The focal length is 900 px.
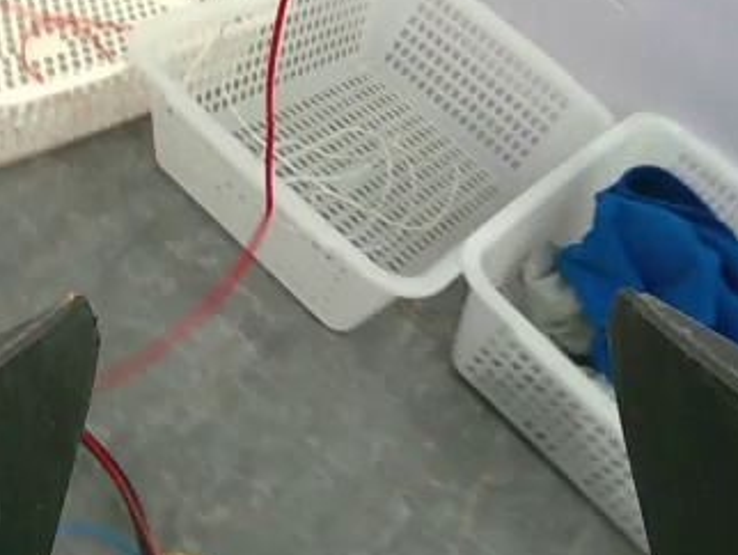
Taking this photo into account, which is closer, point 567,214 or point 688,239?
point 688,239

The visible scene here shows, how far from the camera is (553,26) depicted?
80.6cm

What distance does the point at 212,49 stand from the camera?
63.8 cm

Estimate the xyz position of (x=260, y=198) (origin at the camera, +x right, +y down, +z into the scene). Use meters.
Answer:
(-0.068, -0.050, 0.560)

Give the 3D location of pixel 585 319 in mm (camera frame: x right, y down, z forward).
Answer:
(146, 28, 611)

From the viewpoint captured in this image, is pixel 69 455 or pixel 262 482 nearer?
pixel 69 455

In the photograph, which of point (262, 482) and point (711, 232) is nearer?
point (262, 482)

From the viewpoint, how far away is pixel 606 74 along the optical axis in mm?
798

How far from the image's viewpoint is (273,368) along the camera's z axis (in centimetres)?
58.0

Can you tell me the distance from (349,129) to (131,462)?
0.36 m

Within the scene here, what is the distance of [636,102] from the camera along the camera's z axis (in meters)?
0.79

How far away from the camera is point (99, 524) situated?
1.558ft

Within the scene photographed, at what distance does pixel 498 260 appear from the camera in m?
0.59

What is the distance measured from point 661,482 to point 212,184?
0.50m

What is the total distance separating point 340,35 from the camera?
77.9cm

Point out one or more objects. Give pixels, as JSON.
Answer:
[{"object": "red cable", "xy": [276, 60]}]

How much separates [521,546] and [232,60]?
0.40 m

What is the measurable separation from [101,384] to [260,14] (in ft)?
0.99
